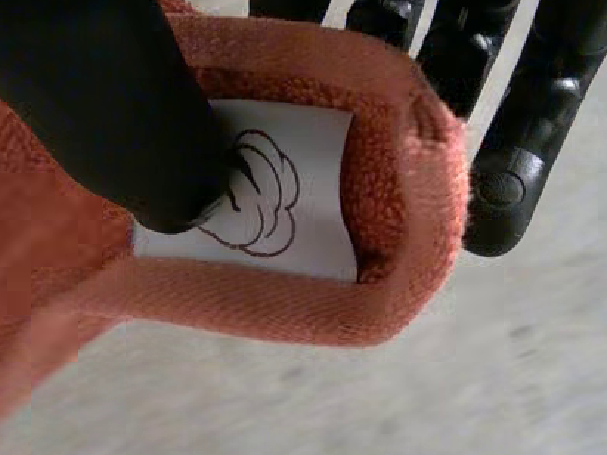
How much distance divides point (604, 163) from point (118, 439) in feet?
2.135

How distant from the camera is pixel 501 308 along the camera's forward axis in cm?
62.6

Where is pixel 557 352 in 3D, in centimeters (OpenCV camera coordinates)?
(28.0, 13.8, 63.4)

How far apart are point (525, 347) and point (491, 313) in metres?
0.053

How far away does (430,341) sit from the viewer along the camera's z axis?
587 mm

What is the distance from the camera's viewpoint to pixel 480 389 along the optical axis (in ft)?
1.939

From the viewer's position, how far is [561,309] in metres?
0.652

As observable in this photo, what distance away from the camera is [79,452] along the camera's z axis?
457 millimetres

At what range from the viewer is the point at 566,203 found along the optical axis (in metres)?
0.697

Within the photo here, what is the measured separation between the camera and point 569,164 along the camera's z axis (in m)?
0.718

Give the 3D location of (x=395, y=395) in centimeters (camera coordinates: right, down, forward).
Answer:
(8.9, 16.2, 55.9)

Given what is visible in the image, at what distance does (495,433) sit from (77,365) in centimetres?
40.6

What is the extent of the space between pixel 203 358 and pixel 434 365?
23.3 cm

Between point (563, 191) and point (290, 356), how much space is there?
0.402 metres

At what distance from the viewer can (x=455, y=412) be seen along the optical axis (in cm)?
57.4

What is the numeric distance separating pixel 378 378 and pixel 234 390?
142 millimetres

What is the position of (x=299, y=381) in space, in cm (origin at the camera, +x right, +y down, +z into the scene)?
(-0.4, 14.1, 53.1)

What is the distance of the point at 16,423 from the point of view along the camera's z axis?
0.448 metres
